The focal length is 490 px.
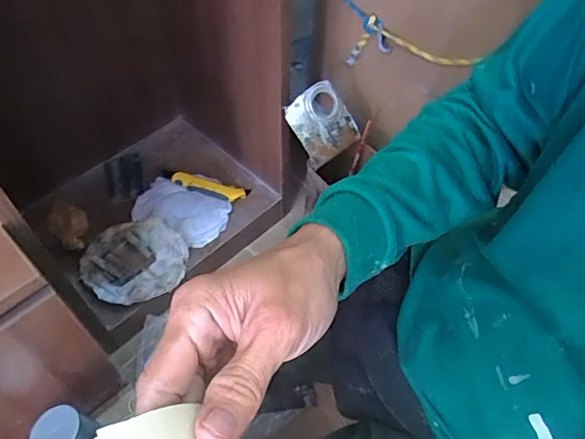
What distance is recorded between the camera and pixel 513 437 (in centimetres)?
33.9

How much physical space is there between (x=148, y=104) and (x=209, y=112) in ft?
0.445

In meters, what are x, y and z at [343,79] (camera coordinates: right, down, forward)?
(0.095, -0.261, 0.910)

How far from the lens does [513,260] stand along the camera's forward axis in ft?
1.095

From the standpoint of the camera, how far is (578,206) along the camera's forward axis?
285mm

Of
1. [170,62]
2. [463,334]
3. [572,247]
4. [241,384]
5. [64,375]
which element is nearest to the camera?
[241,384]

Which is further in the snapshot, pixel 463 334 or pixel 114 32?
pixel 114 32

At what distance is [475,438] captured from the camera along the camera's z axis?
1.176 feet

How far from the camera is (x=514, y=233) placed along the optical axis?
331 millimetres

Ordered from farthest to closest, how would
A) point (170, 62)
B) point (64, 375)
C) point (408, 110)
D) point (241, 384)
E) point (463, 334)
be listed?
point (170, 62) > point (408, 110) > point (64, 375) > point (463, 334) > point (241, 384)

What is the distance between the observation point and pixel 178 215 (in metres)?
0.916

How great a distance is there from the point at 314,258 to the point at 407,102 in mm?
625

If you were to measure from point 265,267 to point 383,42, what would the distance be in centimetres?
61.0

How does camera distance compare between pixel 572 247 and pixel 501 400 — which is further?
pixel 501 400

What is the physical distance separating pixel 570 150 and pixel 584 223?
0.140 feet

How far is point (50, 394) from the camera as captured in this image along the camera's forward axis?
0.633m

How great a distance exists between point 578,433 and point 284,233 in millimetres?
761

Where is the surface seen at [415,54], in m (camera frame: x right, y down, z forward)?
(0.182, -0.245, 0.723)

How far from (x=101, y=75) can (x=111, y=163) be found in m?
0.174

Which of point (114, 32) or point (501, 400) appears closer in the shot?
point (501, 400)

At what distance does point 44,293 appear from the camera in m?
0.505

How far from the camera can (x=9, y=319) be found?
48.9cm

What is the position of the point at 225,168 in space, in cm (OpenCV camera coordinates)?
(-13.8, -10.4, 100.3)
